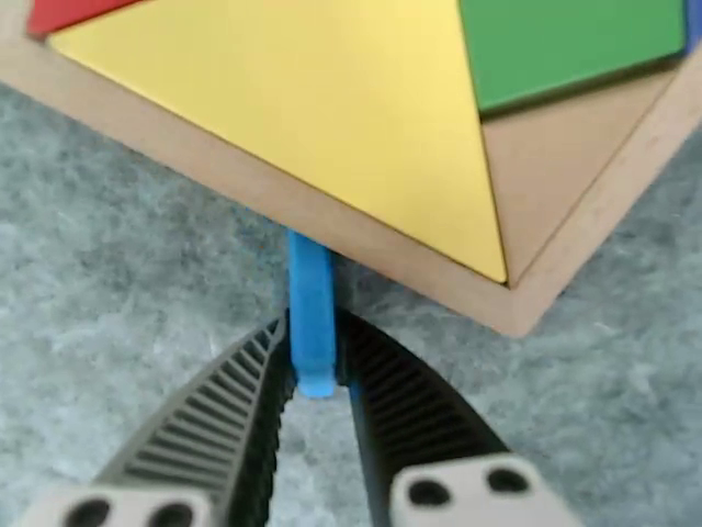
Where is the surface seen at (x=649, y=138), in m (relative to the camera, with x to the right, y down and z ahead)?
(0.056, -0.024, 0.094)

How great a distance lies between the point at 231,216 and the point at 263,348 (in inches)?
1.18

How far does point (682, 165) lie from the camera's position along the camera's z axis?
0.105 m

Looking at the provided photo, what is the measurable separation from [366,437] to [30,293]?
0.286 ft

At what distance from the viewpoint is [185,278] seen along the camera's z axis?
115 millimetres

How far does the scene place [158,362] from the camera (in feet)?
0.410

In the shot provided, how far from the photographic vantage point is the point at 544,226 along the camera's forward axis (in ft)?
0.333

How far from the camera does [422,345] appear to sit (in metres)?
0.123

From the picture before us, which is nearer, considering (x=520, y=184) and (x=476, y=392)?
(x=520, y=184)

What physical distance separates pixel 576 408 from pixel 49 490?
0.490ft

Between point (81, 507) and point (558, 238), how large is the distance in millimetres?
95

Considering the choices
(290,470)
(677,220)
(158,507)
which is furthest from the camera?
(290,470)

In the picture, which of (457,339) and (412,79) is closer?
(412,79)

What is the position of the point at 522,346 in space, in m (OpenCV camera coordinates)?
(0.043, 0.020, 0.123)

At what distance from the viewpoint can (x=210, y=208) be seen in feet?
0.356

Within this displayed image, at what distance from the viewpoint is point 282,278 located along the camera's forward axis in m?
0.115

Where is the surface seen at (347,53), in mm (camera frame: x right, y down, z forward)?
(0, -37, 86)

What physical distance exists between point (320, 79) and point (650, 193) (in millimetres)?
75

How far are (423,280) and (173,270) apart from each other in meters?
0.057

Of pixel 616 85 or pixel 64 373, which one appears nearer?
pixel 616 85

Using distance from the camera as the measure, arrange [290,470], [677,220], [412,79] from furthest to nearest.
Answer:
[290,470] > [677,220] > [412,79]

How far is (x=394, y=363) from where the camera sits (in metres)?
0.101

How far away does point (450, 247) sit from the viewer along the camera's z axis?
10.3 centimetres
